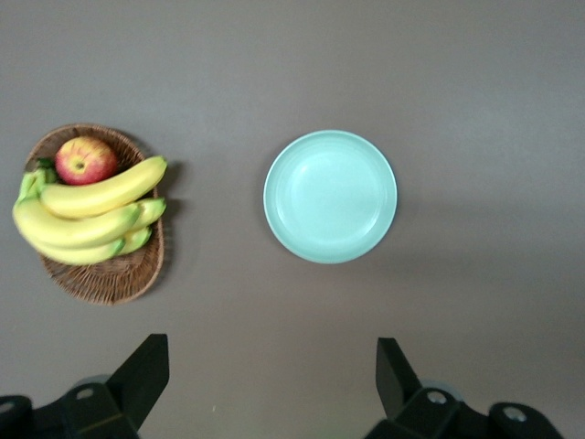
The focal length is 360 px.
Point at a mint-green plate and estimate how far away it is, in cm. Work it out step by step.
Position in the image: (330, 187)
Edges: (263, 196), (397, 196)
Size in pixels = 397 − 263 = 134 px
True size ≈ 19.9 cm
Depth = focal length × true size / size in pixels = 360 × 19.9 / 134 = 53.5 cm
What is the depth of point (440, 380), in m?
0.608
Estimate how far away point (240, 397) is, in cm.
62.4
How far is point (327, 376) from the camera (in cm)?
61.2
